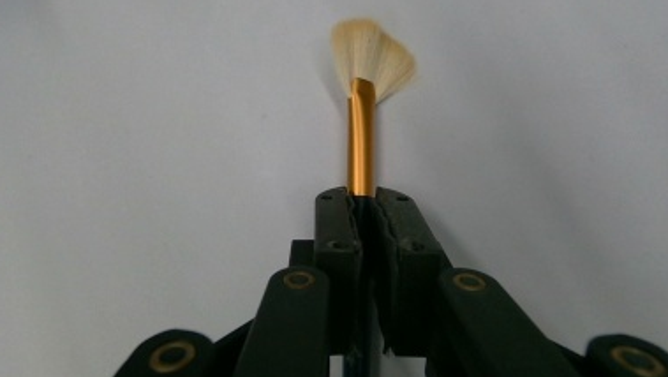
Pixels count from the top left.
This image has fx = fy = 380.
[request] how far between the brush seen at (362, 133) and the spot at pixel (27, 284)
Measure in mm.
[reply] 112 mm
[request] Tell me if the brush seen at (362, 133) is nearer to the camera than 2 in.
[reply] no
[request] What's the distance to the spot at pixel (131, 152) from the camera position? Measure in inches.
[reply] 4.7 in
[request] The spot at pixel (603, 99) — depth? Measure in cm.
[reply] 11.1 cm
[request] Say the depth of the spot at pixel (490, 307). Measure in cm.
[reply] 6.3 cm
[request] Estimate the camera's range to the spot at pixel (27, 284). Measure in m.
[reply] 0.114 m
